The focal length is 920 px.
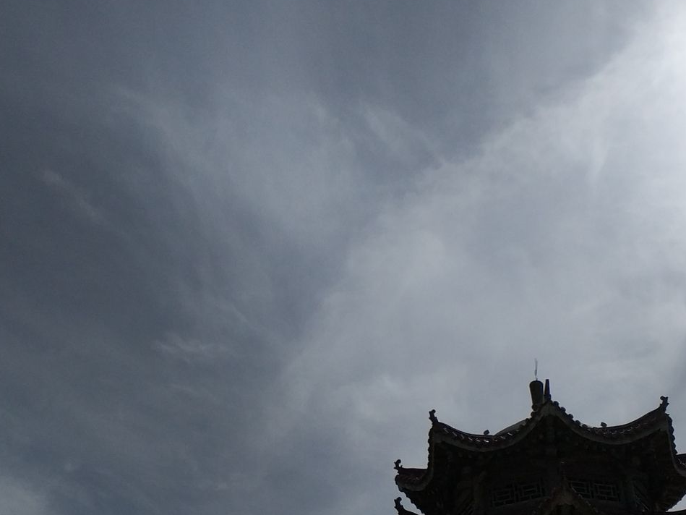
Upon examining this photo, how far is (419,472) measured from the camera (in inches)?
972

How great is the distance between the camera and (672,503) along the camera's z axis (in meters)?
23.5

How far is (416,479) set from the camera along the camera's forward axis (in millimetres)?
24556

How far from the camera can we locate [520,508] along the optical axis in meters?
22.0

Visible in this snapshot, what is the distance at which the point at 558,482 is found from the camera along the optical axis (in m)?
21.9

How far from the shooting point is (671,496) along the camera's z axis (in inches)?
919
